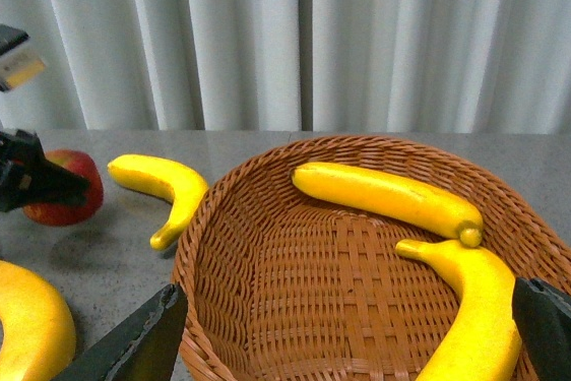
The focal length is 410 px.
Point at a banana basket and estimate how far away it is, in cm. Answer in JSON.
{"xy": [314, 329], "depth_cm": 28.0}
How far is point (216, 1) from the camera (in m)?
0.573
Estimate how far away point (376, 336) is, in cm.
27.4
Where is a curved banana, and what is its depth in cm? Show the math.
Position in the image: (410, 200)
Endpoints: (298, 167), (482, 226)
Size in the image = √((482 − 298)² + (226 − 167)²) = 193 px
Actual size ≈ 17.7 cm
Depth = focal length × actual size / size in the image = 410 × 17.7 / 193 = 37.6 cm
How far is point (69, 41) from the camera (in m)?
0.593
